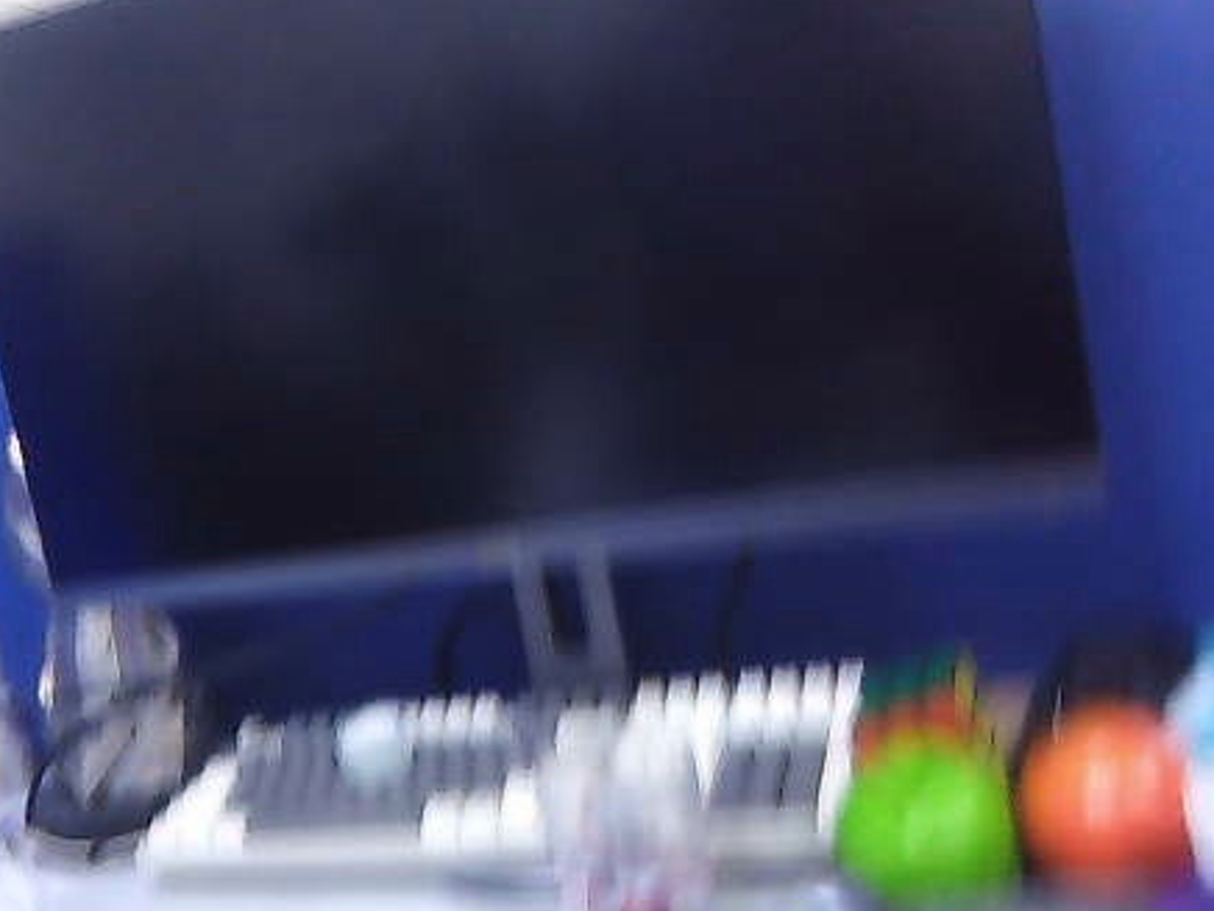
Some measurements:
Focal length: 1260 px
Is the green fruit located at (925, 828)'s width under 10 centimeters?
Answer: yes
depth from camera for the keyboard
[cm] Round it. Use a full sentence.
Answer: Measured from the camera, the keyboard is 80 centimeters away.
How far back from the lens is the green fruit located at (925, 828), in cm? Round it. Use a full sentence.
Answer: The green fruit located at (925, 828) appears at a camera distance of 57 centimeters.
